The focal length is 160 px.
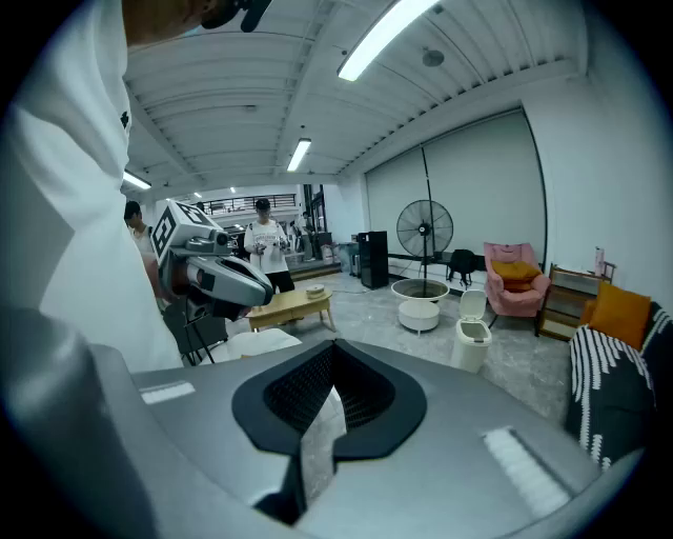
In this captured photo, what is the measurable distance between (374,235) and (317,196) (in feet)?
13.053

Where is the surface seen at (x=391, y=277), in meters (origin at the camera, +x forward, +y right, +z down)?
(3.466, 1.195, 0.291)

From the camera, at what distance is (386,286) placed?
2943 mm

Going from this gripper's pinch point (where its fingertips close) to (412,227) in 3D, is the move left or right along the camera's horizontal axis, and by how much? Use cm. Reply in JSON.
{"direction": "right", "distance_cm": 104.8}

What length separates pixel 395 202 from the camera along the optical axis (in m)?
3.202

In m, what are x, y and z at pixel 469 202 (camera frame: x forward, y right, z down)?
(1.886, 1.950, -0.920)

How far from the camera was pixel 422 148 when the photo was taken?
2315mm

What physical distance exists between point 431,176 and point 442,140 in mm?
645

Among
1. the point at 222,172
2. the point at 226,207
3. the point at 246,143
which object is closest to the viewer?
the point at 246,143

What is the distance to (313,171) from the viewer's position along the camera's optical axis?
3.984 metres

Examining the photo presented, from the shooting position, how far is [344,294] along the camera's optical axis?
2.839 m

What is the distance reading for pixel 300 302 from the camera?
155.5 cm

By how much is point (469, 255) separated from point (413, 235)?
89.2 cm

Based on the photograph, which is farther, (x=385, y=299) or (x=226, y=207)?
(x=226, y=207)

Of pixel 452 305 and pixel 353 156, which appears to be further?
pixel 353 156

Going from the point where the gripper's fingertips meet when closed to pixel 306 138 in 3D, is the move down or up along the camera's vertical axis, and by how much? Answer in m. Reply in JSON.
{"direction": "up", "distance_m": 1.999}

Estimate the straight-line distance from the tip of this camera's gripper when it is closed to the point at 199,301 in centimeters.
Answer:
17.9

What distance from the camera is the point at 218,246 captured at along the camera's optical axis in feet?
0.644

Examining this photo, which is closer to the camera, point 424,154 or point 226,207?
point 424,154

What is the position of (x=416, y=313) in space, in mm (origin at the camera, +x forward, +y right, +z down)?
(1474, 791, 492)

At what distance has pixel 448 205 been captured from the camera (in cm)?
220.5

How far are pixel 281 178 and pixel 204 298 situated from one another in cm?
452.1

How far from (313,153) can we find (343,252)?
2.493m

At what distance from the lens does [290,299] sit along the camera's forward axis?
165.2cm

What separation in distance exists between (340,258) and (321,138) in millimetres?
2953

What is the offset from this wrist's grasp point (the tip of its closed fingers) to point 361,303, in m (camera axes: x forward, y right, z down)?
(2.278, 0.355, 0.550)

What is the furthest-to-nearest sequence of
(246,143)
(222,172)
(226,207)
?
(226,207), (222,172), (246,143)
